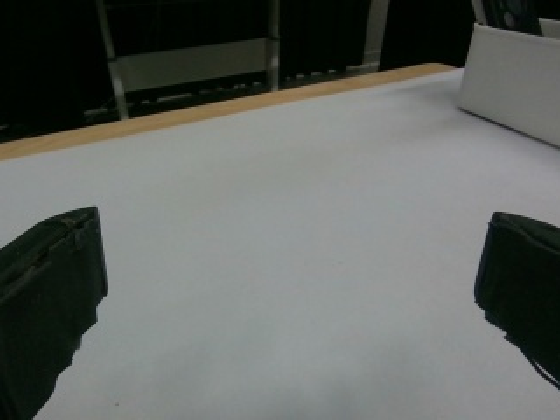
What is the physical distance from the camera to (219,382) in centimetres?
18.1

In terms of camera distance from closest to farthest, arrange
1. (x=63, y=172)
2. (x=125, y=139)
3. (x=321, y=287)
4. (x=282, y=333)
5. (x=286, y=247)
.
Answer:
1. (x=282, y=333)
2. (x=321, y=287)
3. (x=286, y=247)
4. (x=63, y=172)
5. (x=125, y=139)

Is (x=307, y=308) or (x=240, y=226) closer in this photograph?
(x=307, y=308)

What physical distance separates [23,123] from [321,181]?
5.960 ft

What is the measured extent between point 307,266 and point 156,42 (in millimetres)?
1820

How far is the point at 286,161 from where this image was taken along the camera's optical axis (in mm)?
362

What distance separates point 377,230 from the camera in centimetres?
28.2

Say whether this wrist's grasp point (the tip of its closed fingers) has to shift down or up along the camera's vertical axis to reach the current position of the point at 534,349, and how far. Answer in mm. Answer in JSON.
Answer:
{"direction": "down", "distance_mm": 20}

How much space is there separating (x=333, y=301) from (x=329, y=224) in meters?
0.074

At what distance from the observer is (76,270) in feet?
0.241

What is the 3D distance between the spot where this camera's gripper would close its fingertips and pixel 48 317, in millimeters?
66

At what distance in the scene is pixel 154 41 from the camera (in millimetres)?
1746

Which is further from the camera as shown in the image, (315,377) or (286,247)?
(286,247)

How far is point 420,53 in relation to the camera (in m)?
1.406

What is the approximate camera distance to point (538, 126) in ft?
1.325

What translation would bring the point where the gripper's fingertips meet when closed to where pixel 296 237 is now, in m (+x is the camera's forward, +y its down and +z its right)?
(0.158, 0.012, 0.009)

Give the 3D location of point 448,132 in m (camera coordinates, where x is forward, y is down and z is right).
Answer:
(0.426, -0.085, 0.183)

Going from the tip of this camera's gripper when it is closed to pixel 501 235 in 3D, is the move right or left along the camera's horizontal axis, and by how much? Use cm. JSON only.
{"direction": "right", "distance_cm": 4.5}

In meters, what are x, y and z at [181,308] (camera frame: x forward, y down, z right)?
(0.216, 0.057, -0.057)

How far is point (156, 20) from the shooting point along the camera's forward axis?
1.701 meters

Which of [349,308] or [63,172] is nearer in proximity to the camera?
[349,308]

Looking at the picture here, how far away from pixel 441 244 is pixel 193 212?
18.2cm

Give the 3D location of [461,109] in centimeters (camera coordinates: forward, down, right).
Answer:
(47.9, -12.3, 22.1)

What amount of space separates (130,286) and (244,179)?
0.142 meters

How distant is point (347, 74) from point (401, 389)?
8.837 feet

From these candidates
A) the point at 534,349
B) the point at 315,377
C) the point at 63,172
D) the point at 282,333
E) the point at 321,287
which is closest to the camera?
the point at 534,349

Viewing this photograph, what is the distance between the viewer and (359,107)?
48.0cm
